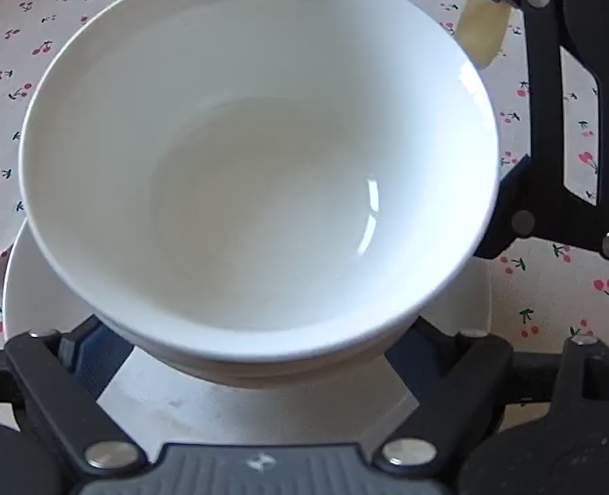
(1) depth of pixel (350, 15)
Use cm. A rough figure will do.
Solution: 13 cm
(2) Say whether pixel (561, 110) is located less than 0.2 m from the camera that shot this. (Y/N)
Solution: Y
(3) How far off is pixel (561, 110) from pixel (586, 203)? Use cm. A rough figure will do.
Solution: 3 cm
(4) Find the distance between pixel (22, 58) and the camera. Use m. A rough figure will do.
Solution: 0.30 m
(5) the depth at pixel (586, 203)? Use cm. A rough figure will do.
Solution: 12 cm
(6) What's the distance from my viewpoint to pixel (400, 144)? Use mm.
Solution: 136 mm
